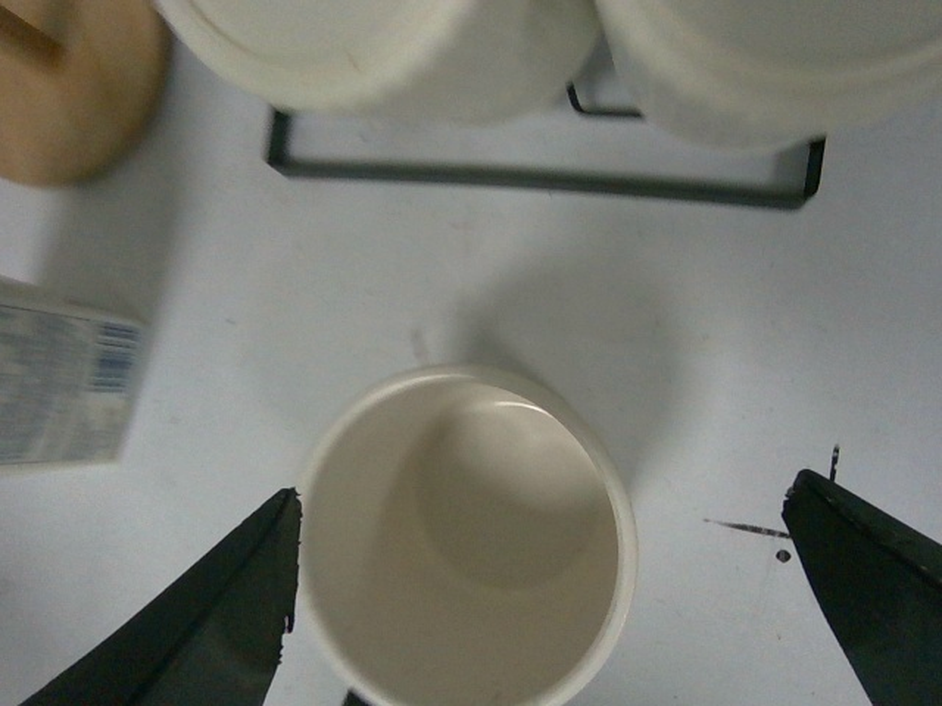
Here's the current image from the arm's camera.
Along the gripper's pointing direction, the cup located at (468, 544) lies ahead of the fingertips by 3.5 in.
